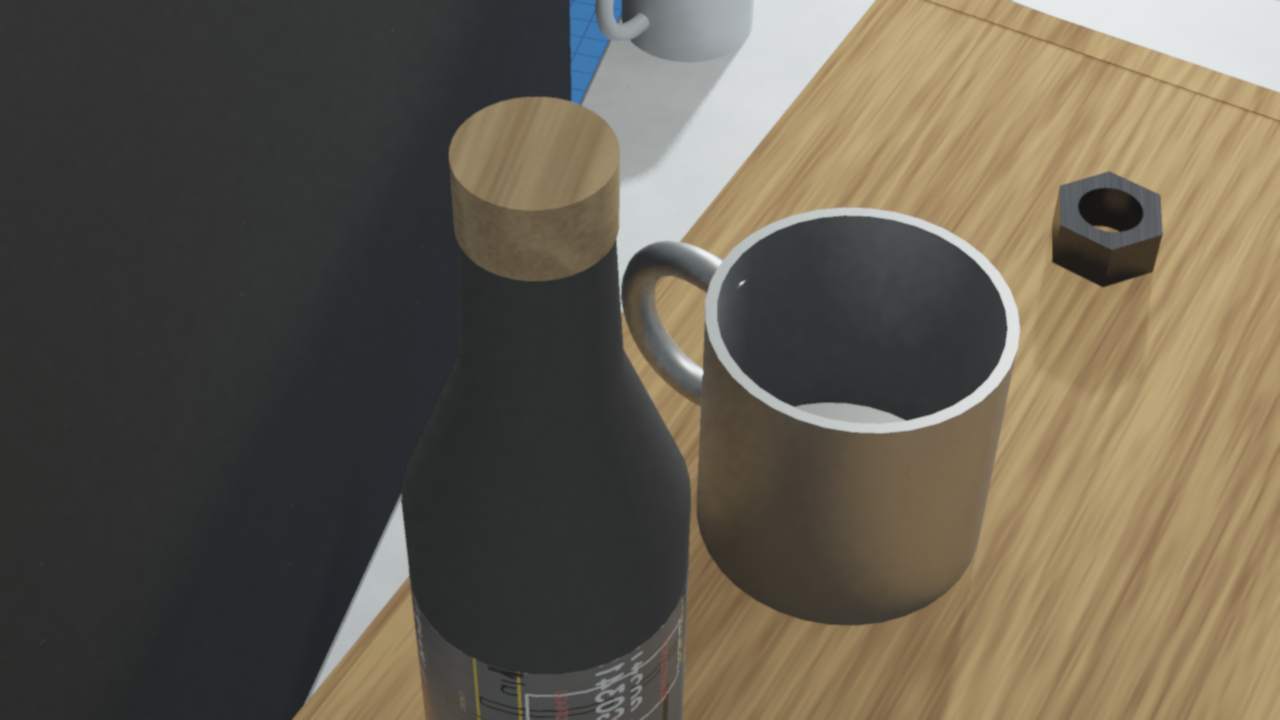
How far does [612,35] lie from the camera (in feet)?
3.950

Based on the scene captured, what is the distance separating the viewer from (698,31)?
1220mm

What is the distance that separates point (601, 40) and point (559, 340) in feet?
6.247

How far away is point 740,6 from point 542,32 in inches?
8.10

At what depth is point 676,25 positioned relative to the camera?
1217 millimetres

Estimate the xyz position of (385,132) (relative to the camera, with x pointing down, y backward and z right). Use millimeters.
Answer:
(-119, -1118, -133)

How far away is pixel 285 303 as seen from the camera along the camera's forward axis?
1023 mm

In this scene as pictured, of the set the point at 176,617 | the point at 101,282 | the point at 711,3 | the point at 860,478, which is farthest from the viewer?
the point at 711,3

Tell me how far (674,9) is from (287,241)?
0.307 metres

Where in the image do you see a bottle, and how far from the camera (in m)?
[545, 450], 0.407 m

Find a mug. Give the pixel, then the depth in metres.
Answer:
(845, 356), 0.627 metres

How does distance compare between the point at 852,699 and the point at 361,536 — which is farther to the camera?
the point at 361,536

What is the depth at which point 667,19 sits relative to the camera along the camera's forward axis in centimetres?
121.6

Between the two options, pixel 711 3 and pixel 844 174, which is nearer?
pixel 844 174

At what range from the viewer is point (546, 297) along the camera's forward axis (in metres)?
0.382

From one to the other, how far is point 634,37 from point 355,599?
15.95 inches

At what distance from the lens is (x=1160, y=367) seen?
0.658m

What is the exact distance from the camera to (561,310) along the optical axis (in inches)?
15.17

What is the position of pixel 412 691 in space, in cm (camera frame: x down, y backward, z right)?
(8.9, -57.5, -6.1)
